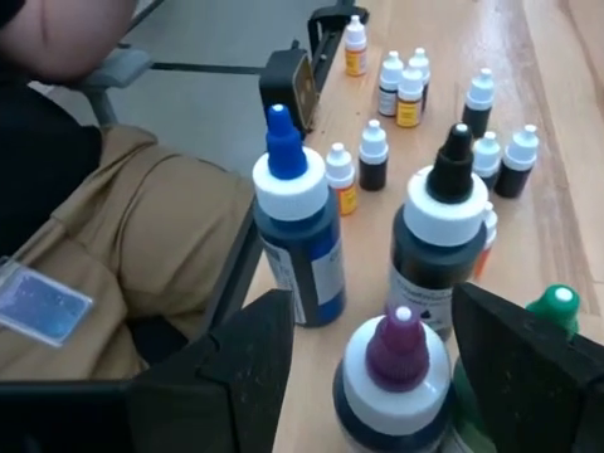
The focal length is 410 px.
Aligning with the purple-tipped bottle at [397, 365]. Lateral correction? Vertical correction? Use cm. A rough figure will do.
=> right 0, down 1
